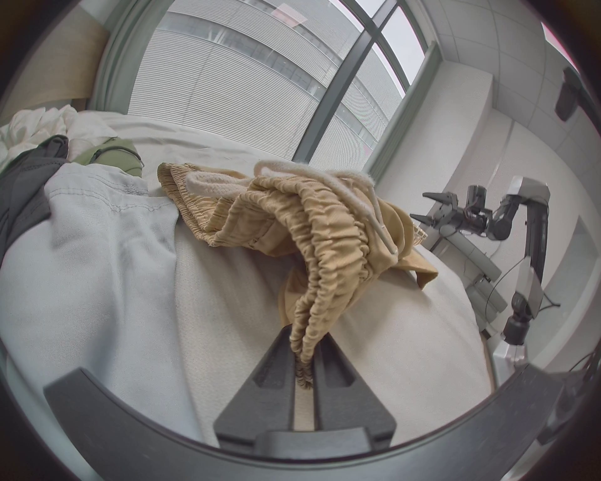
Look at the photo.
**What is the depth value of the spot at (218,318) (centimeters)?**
8.5 cm or so.

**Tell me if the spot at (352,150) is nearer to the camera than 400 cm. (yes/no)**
Yes.

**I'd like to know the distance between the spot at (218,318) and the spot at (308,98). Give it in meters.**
Around 1.550 m.

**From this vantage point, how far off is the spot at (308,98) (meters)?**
Depth: 1.053 m.

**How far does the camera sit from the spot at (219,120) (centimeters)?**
The depth is 85.5 cm.

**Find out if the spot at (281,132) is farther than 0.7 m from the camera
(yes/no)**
Yes.

